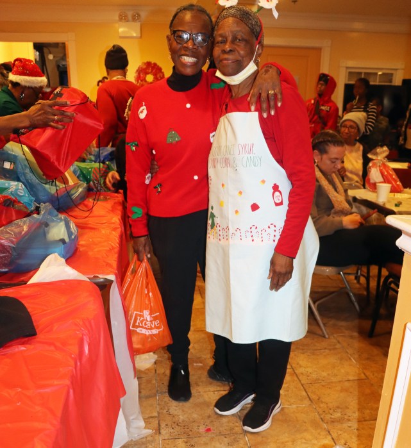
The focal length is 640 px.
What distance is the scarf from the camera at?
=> 3.35 m
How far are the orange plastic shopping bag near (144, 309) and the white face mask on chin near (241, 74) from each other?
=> 1.04 m
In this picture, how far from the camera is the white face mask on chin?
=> 2.33 m
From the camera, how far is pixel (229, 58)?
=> 2.30 m
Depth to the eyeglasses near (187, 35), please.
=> 2.41 m
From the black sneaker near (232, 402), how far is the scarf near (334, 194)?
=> 1.25 m
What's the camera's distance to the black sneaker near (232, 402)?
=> 2.69 m
